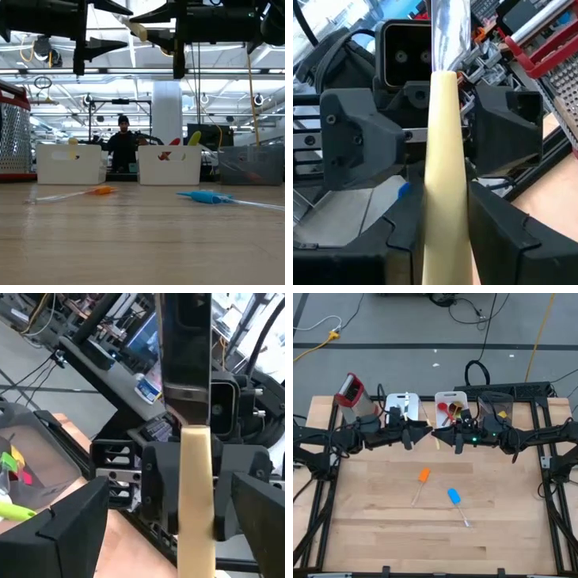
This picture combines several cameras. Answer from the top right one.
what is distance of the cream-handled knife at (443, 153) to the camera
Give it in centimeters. Around 10.2 centimeters.
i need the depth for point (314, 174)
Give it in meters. Around 0.179 meters.
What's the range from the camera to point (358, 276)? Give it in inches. Around 1.3 inches.
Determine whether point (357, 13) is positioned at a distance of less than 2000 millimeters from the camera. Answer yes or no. No.
